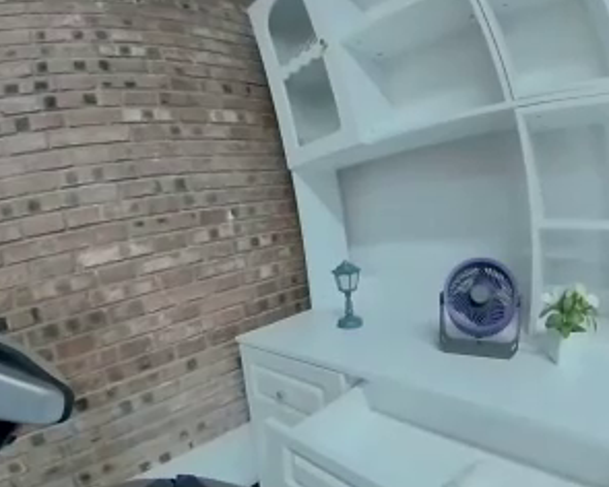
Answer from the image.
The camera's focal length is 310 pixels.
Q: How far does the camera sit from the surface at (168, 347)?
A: The surface at (168, 347) sits about 86.7 centimeters away.
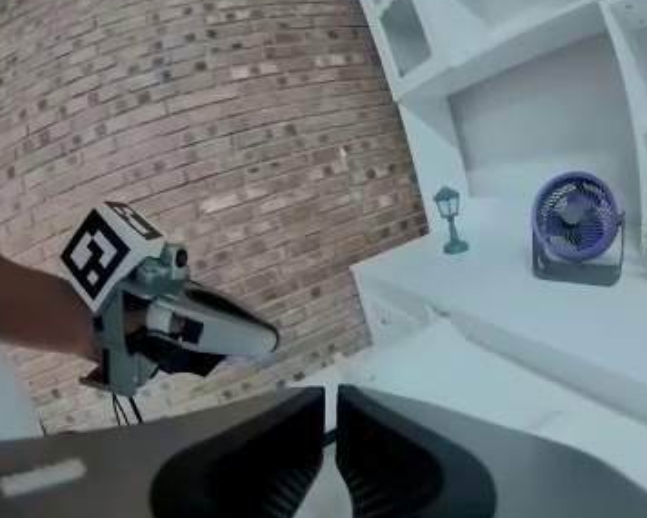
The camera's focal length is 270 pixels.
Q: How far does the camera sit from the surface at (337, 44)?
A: The surface at (337, 44) sits about 91.3 centimeters away.
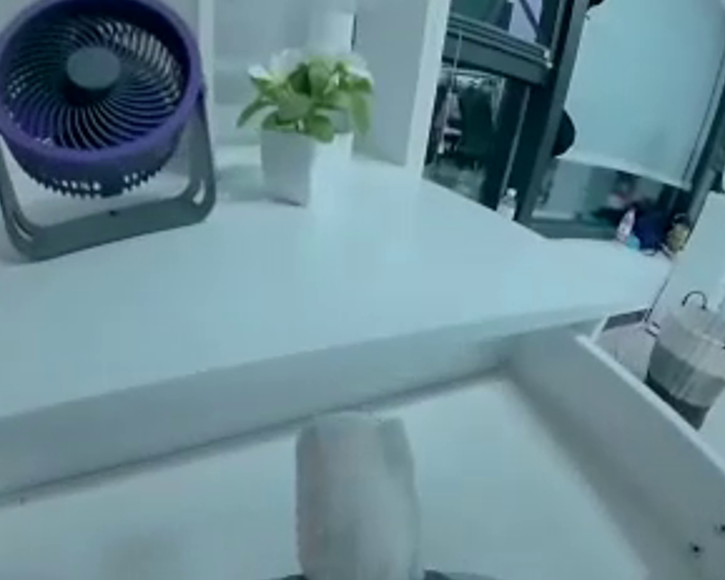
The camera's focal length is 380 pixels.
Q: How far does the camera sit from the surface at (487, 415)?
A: The surface at (487, 415) sits about 32.2 centimeters away.
